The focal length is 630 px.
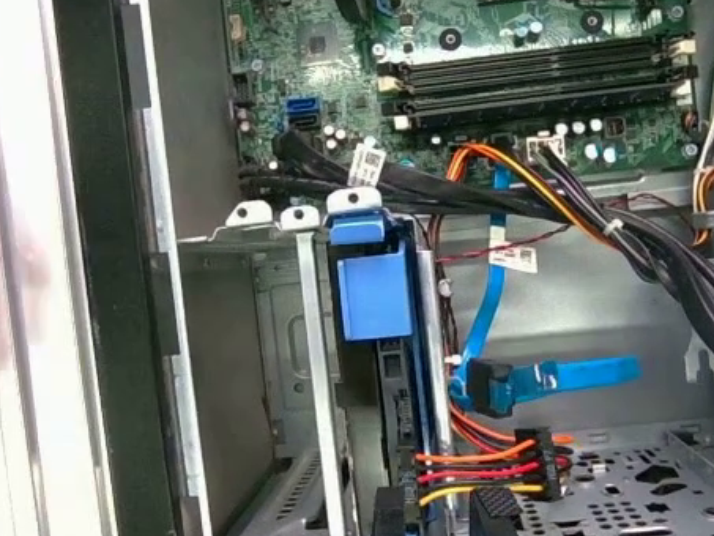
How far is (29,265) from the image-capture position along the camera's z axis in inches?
15.16

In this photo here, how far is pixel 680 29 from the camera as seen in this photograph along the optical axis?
1.028 ft

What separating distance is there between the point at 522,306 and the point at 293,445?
15.1cm

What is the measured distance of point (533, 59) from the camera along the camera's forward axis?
1.045ft

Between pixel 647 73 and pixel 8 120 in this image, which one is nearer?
pixel 647 73

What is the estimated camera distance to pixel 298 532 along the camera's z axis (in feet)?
0.77

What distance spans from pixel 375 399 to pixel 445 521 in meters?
0.05

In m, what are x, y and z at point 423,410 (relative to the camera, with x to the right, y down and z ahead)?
(0.022, 0.047, 0.206)

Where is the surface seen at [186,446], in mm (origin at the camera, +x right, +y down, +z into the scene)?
(-52, 55, 196)

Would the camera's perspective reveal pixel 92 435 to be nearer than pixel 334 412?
No

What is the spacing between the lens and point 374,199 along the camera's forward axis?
0.641ft

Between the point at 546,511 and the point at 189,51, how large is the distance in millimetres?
257

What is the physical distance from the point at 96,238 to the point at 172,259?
0.02m

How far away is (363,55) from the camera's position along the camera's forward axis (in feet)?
1.11

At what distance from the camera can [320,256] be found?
0.681 feet

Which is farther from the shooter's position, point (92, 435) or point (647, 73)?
point (92, 435)

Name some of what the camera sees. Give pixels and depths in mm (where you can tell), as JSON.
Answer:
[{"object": "disk", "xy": [374, 287], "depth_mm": 198}, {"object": "blue flat wire", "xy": [561, 372]}]

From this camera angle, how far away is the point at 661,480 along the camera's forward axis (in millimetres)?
284
